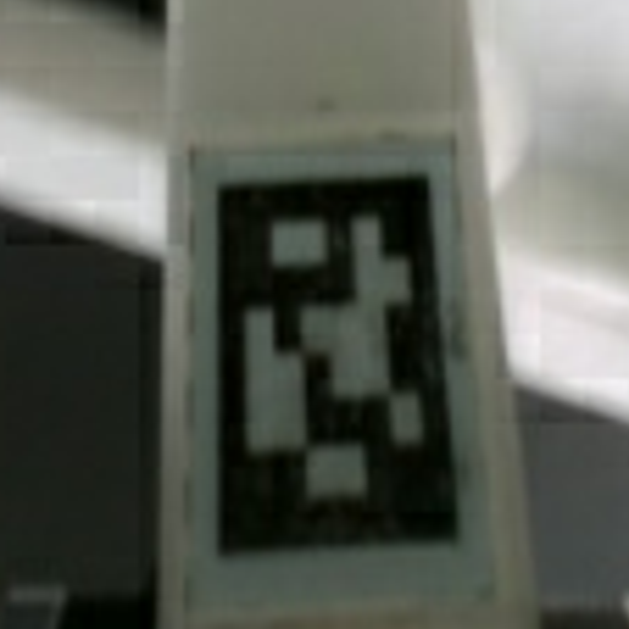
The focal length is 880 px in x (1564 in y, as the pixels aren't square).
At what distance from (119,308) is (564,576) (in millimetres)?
182

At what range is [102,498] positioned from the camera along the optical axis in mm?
345

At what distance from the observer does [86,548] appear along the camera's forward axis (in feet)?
1.18

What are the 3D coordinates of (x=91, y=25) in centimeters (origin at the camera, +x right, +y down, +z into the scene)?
(-6.3, -4.6, 24.2)

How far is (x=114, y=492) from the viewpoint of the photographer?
34.2 cm

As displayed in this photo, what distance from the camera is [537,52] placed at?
246 millimetres

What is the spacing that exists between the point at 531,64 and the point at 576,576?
0.484 feet

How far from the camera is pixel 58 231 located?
28.5cm

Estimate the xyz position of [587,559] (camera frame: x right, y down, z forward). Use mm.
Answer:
(104, 52, 347)

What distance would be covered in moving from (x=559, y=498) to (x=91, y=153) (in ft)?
0.63

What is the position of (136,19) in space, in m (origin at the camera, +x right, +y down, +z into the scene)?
(-0.051, -0.047, 0.247)

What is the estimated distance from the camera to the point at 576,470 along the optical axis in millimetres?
324

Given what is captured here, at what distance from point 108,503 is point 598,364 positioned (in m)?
0.19

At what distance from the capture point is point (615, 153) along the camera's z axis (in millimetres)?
260

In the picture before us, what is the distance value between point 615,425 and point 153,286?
0.16 m

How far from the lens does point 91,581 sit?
1.209 ft

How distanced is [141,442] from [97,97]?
0.11 meters

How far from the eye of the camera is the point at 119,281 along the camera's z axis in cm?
29.3
